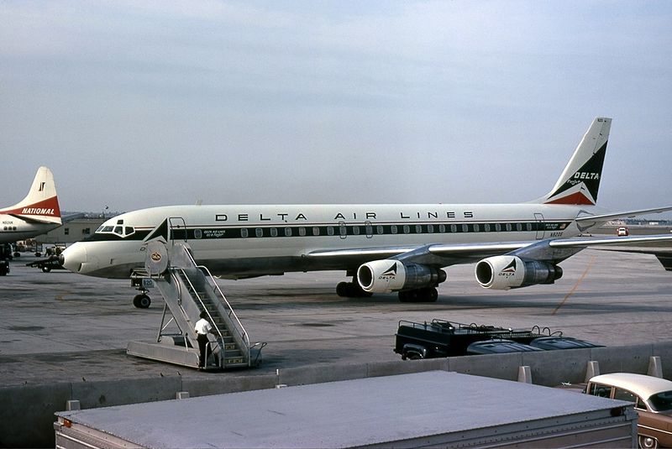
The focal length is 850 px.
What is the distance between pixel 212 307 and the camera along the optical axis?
21.1m

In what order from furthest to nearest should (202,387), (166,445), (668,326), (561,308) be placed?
(561,308)
(668,326)
(202,387)
(166,445)

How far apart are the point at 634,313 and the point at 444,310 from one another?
7.27 metres

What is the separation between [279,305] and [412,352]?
14.5 m

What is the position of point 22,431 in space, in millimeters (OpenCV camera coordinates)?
(-4678, 3094, 12609)

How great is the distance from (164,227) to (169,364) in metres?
11.8

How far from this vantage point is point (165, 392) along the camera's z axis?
1400 cm

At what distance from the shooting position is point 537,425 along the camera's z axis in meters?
8.09

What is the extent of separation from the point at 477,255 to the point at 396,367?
62.6 feet

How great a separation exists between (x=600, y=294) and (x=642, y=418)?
28.3m

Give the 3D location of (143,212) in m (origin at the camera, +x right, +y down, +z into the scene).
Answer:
(-7.20, -0.44, 31.58)

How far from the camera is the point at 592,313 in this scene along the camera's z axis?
32.0m

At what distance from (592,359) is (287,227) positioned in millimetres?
17768

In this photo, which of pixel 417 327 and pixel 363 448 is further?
pixel 417 327

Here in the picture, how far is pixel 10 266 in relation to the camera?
60000 mm

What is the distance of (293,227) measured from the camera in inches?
1342

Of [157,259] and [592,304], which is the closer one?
[157,259]

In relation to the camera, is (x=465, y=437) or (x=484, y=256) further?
(x=484, y=256)

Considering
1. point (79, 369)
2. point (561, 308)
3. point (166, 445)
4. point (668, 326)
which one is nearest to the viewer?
point (166, 445)

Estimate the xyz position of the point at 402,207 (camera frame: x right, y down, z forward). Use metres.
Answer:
(2.95, -0.74, 37.31)

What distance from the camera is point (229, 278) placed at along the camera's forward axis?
3447cm

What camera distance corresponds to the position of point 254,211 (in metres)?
33.6

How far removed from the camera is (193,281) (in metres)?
22.0
